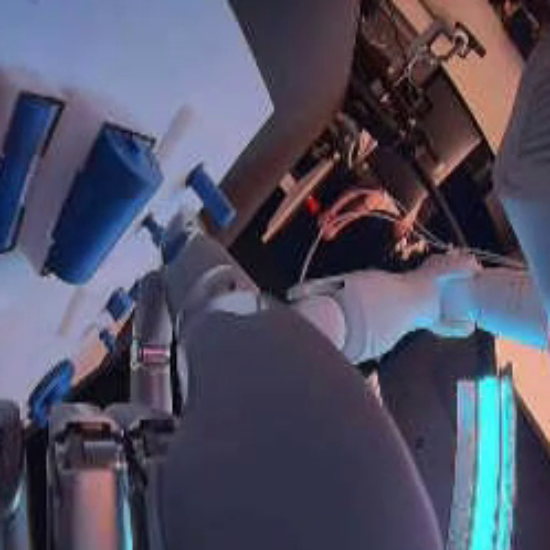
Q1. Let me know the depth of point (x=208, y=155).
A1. I'd say 25.1 centimeters.

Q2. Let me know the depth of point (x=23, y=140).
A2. I'd say 7.1 centimeters.

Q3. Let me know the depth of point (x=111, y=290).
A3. I'd say 24.6 centimeters.

